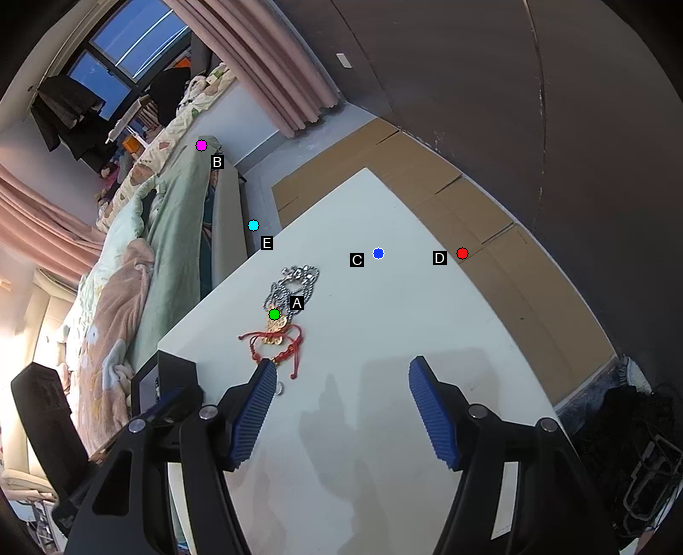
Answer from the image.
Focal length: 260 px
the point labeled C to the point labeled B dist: 55 inches.
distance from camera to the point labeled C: 9 inches.
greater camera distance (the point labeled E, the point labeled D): The point labeled E.
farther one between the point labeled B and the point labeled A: The point labeled B.
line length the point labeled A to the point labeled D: 23 inches.
